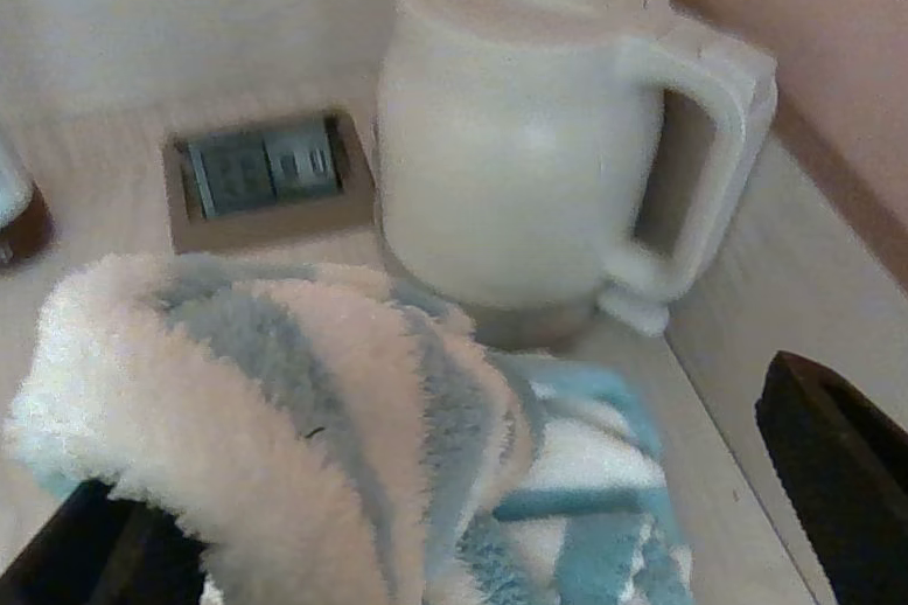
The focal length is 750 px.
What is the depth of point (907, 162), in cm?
26.3
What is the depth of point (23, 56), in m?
0.52
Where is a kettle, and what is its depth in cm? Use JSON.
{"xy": [529, 65], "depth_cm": 28.6}
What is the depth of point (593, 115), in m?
0.31
